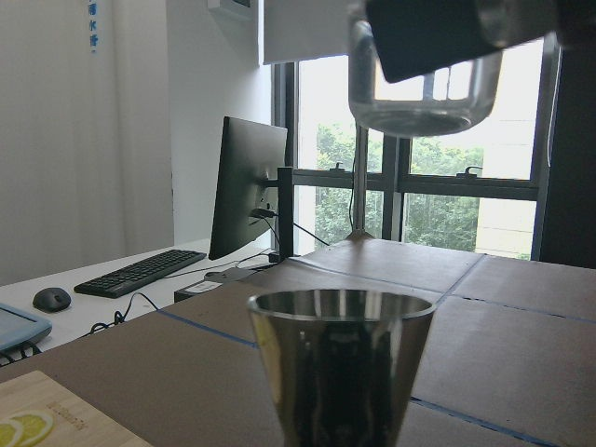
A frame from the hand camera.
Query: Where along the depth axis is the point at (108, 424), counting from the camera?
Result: Roughly 42.8 centimeters.
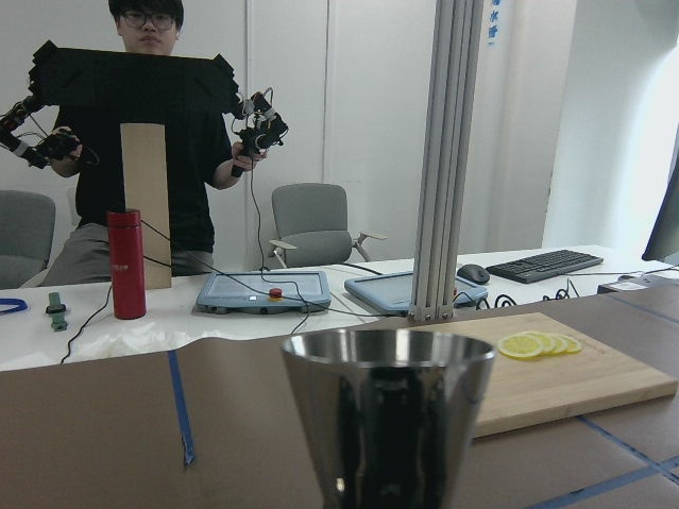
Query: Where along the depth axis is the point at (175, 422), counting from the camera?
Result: Roughly 50.1 centimeters.
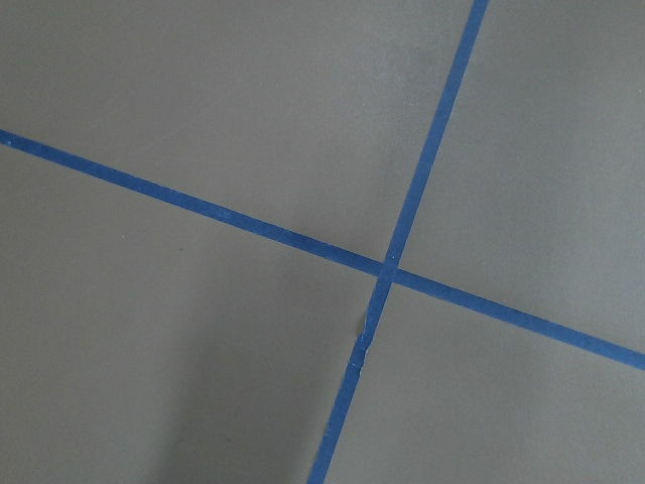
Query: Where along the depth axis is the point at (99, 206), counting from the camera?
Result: Roughly 33.1 centimeters.
